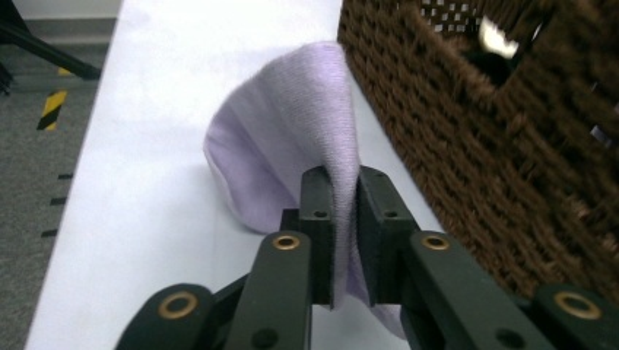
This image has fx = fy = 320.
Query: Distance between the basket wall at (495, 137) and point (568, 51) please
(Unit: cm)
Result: Around 4.0 centimeters.
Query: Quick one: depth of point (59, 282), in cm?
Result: Approximately 13.9 centimeters.
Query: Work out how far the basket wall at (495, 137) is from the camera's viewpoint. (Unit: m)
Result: Roughly 0.130 meters from the viewpoint.
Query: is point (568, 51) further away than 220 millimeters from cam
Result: no
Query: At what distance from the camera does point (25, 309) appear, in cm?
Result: Looks like 65.9 centimeters.
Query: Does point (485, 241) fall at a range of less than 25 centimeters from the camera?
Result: yes
